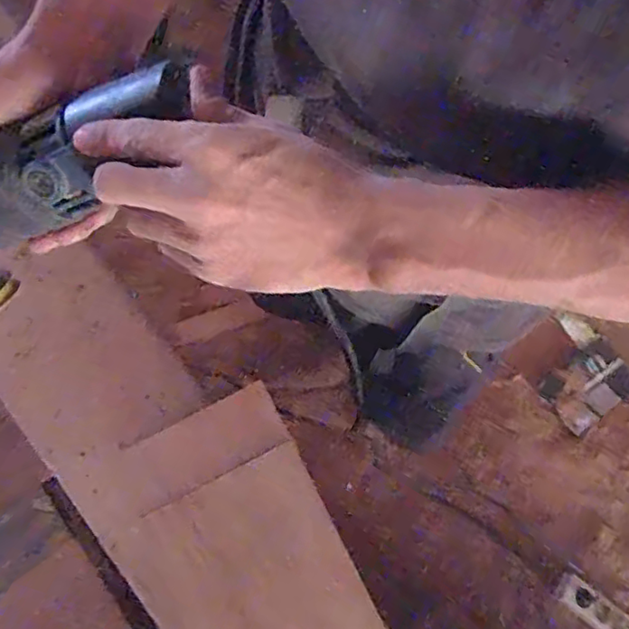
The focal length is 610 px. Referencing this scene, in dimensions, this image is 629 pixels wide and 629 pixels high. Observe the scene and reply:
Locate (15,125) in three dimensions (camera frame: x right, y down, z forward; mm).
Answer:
(-161, -102, 328)

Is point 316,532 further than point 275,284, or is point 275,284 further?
point 316,532

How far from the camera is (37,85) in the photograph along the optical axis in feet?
1.084

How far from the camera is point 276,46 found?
31.0cm

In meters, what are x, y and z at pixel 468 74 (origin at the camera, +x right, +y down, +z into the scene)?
(0.068, -0.106, 0.270)

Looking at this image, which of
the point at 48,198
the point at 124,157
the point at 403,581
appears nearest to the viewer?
the point at 124,157

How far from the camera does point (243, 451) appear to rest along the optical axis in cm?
48.6

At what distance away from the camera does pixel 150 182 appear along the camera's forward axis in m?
0.272

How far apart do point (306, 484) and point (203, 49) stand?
0.325m

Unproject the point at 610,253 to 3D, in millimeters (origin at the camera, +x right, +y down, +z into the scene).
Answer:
(127, -26, 262)

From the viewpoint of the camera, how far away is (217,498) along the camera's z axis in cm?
47.3

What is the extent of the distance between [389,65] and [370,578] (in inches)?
14.57

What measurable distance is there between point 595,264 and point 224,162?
0.167 metres

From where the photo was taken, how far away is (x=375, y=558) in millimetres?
475

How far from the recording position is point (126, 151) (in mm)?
283

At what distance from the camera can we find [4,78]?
0.328m

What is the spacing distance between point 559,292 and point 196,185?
16.9 cm

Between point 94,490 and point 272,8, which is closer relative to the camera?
point 272,8

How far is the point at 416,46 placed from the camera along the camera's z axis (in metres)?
0.275

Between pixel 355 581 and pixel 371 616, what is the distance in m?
0.027

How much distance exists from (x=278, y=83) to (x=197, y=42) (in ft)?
0.155

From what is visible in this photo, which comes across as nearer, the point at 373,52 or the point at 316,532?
the point at 373,52

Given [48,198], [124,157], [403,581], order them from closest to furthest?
1. [124,157]
2. [48,198]
3. [403,581]
